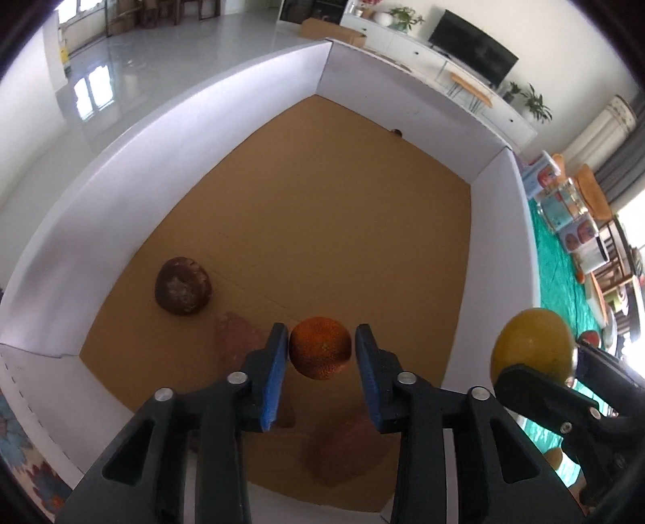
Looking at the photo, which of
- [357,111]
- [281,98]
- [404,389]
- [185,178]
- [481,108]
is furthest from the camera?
[481,108]

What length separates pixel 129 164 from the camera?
0.371 feet

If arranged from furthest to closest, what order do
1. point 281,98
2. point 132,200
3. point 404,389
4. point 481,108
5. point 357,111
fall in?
point 481,108
point 357,111
point 281,98
point 132,200
point 404,389

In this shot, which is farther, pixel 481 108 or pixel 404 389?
pixel 481 108

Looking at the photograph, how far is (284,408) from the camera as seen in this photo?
15.1cm

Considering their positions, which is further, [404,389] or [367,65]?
[367,65]

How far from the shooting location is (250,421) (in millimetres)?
63

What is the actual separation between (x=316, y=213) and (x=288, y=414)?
0.17 m

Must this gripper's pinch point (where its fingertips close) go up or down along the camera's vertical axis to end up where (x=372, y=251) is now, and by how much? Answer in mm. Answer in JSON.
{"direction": "up", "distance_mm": 48}

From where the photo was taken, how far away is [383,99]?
0.28m

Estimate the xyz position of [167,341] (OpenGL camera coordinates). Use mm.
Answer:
(-110, -55, -151)

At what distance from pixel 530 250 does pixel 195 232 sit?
28.0cm

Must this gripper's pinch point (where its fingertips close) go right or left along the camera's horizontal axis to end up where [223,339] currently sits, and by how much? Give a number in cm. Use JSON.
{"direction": "left", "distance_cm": 6.6}

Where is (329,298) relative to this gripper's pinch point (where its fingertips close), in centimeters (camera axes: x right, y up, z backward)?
(0.9, 0.9, -6.4)

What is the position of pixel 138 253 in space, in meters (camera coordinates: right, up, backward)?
(-0.149, 0.010, -0.167)

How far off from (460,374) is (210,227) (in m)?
0.24

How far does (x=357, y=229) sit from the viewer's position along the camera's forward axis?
8.90 inches

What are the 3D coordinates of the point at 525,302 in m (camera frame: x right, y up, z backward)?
(0.152, -0.027, -0.135)

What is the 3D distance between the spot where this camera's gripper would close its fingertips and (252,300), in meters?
0.07

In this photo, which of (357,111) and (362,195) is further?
(357,111)

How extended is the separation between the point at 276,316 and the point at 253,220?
83 millimetres

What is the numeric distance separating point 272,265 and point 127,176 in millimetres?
129

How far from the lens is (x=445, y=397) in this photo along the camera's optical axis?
0.07 metres

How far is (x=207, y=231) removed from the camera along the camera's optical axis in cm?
19.0

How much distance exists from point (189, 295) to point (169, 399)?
102 mm

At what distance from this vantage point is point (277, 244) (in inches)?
7.93

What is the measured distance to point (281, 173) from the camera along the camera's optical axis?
23.1cm
